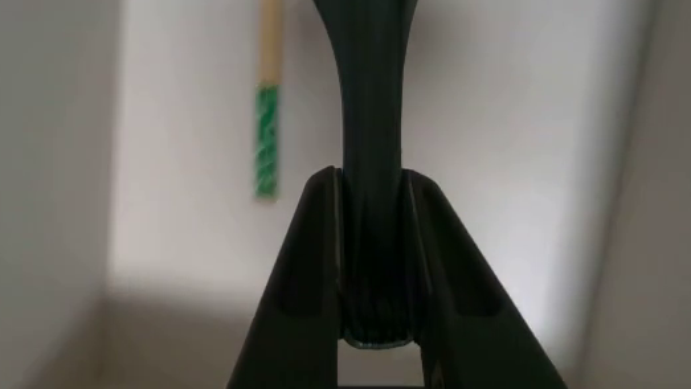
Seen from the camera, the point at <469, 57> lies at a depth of 11.4 inches.
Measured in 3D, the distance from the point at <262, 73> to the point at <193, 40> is 2.0 inches.
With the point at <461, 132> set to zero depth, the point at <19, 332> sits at -2.7 inches.
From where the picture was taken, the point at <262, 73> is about 11.5 inches away.
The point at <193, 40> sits 11.5 inches from the camera.
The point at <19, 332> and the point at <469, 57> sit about 12.4 inches from each other.
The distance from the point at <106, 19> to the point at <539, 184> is 11.9 inches.
